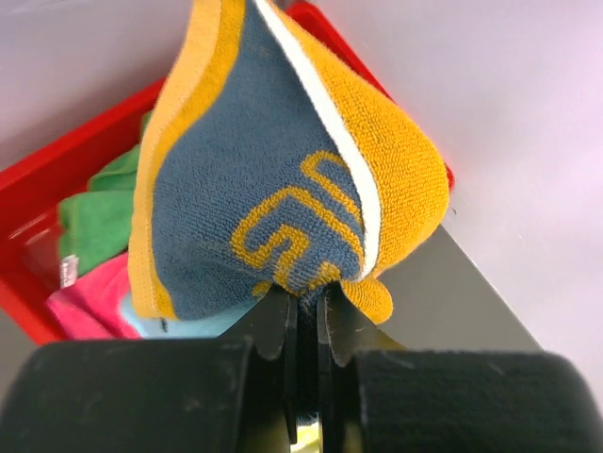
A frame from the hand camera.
Ranking the spot at <322, 336> and the spot at <276, 301> by depth, the farther comes out as the spot at <276, 301>.
From the spot at <276, 301> to the spot at <319, 30> it is 42.9 cm.
The image puts the spot at <524, 268> at a depth of 47.5 cm.
